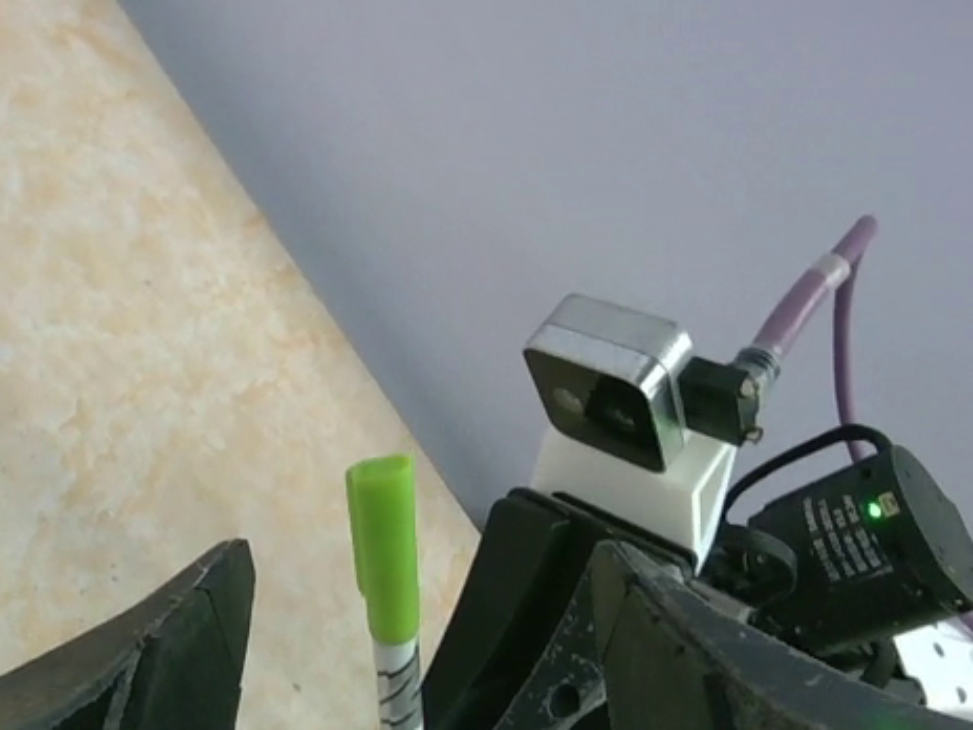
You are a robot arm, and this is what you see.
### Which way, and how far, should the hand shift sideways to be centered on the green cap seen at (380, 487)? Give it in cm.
left: 0.9

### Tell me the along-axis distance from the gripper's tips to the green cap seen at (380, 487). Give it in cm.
1.3

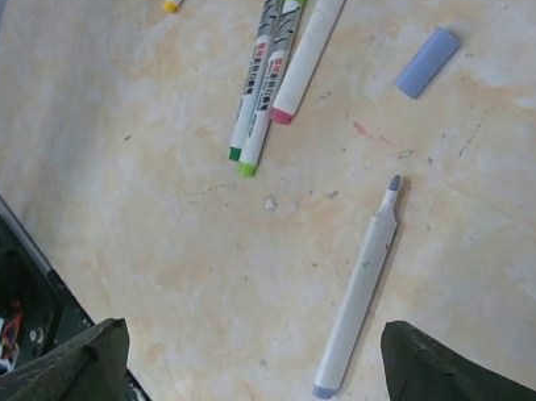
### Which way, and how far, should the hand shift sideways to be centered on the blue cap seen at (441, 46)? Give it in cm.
right: 7.9

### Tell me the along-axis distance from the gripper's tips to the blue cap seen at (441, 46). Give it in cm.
13.3

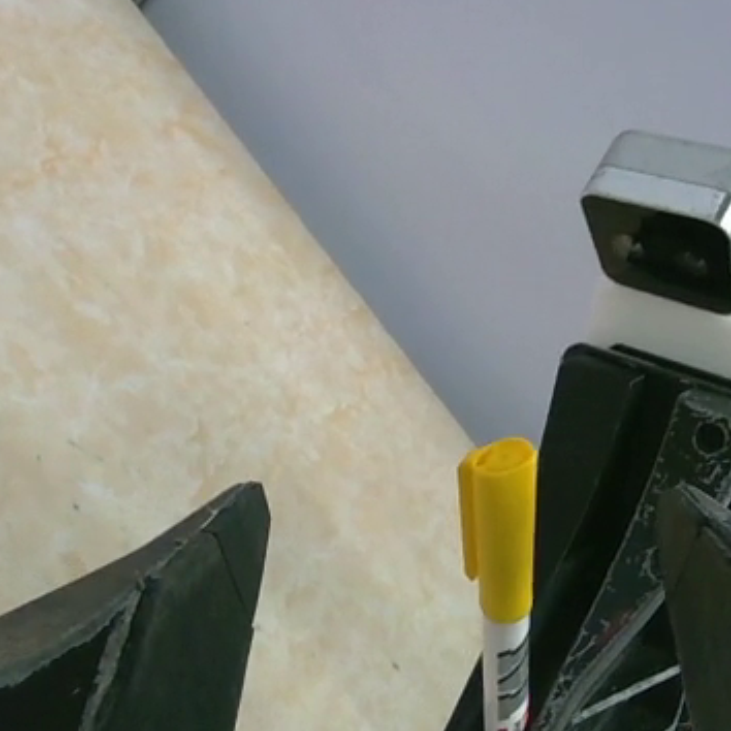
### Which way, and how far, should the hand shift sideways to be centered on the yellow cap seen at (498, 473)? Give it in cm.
right: 0.6

